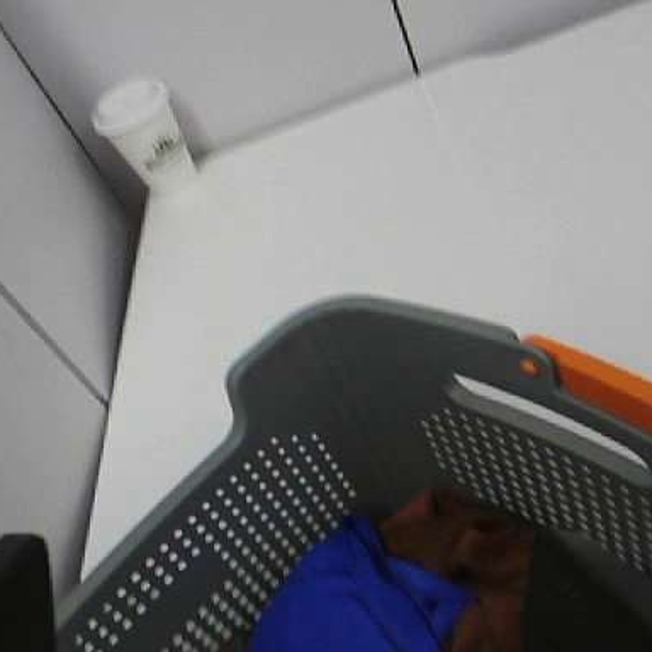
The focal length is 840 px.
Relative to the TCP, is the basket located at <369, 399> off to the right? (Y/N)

Y

